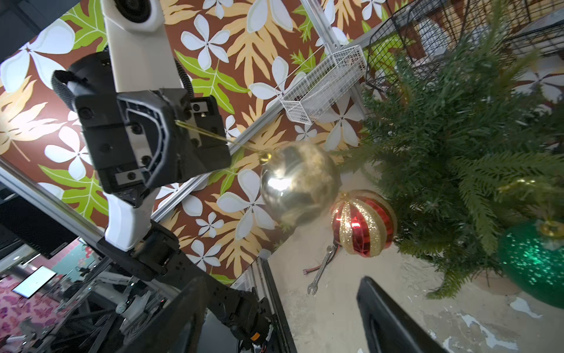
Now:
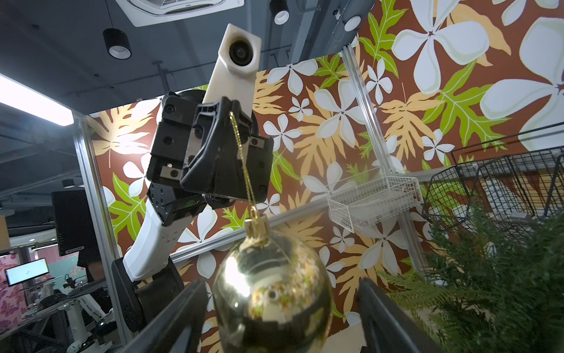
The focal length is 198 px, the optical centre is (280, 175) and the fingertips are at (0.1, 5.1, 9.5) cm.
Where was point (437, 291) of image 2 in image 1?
[371, 149]
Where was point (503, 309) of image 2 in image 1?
[415, 142]
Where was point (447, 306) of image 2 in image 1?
[383, 155]
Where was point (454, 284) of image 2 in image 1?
[387, 137]
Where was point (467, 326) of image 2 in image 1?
[396, 164]
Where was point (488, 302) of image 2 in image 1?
[407, 141]
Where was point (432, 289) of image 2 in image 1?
[371, 148]
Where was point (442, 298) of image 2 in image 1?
[377, 152]
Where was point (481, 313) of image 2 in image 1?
[404, 150]
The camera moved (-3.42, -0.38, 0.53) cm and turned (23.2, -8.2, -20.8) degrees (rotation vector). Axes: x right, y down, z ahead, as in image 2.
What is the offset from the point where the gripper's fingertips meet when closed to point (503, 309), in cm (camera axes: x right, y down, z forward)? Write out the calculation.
In image 1: (415, 142)
Lens distortion: small
Without the rotation = (415, 142) rotated by (-23.2, 8.2, 20.8) degrees = (461, 290)
Parallax in x = 461 - 503 = -42 px
Pixels from centre = 461 - 280 = 181 px
Depth = (focal length × move right - pixels from centre × move ahead) / parallax = (198 × (-3.42) - 181 × 0.53) / (-42) = (-677.16 - 95.93) / (-42) = -773.09 / (-42) = 18.4 cm
Right of the camera ≈ 20.8 cm
Down from the camera ≈ 11.6 cm
From the fingertips = (right, down, depth) - fingertips = (20.8, 11.6, 18.4) - (0.1, 5.1, 9.5) = (20.7, 6.5, 8.9) cm
Between the fingers? no
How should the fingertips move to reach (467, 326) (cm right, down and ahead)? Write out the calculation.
In image 1: (396, 164)
Lens distortion: small
Without the rotation = (396, 164) rotated by (-23.2, 8.2, 20.8) degrees = (434, 309)
Parallax in x = 434 - 467 = -33 px
Pixels from centre = 434 - 280 = 154 px
Depth = (focal length × move right - pixels from centre × move ahead) / parallax = (198 × (-3.42) - 154 × 0.53) / (-33) = (-677.16 - 81.62) / (-33) = -758.78 / (-33) = 23.0 cm
Right of the camera ≈ 21.8 cm
Down from the camera ≈ 16.4 cm
From the fingertips = (right, down, depth) - fingertips = (21.8, 16.4, 23.0) - (0.1, 5.1, 9.5) = (21.7, 11.3, 13.5) cm
Between the fingers? no
